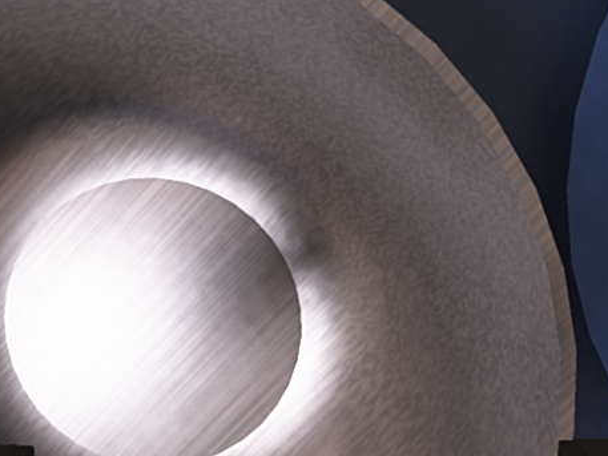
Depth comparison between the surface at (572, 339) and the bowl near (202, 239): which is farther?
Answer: The bowl near (202, 239) lies farther out.
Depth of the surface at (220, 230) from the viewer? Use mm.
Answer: About 185 mm.
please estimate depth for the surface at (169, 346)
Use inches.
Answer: It's roughly 7.5 in from the lens.
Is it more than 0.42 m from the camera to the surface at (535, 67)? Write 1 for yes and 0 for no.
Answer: 0
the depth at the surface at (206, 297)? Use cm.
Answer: It's about 18.8 cm away.
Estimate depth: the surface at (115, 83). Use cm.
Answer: Approximately 17.0 cm.
